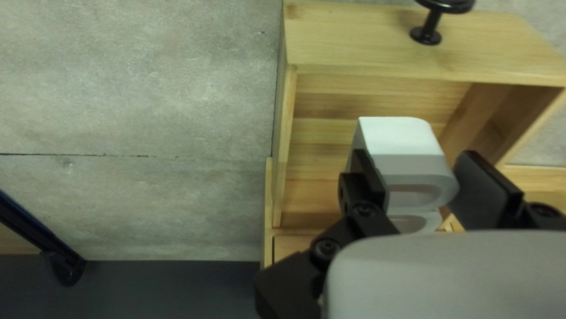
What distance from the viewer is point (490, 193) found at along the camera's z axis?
0.129 meters

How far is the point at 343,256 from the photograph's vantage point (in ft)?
0.258

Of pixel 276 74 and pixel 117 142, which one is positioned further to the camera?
pixel 117 142

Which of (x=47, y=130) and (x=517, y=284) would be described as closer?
(x=517, y=284)

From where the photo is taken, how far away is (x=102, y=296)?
540mm

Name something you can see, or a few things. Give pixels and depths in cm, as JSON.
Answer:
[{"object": "white block", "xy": [398, 137], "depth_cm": 16.0}, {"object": "round black metal-looking knob", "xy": [435, 22], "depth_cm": 16.4}]

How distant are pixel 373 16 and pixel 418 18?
0.090ft

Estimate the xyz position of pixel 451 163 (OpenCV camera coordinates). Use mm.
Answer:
(139, 3, 262)

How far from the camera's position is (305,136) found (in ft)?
0.918

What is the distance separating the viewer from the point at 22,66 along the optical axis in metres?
0.229

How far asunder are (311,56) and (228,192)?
25.3 cm

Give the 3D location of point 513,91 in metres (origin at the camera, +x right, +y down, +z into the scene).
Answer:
(0.146, -0.043, 0.200)

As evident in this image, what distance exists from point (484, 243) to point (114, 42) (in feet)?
0.774

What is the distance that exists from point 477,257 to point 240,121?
0.746 ft

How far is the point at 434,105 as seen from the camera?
254mm

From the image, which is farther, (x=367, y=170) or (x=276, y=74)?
(x=276, y=74)

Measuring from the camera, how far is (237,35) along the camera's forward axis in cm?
21.2

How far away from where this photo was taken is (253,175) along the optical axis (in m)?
0.348
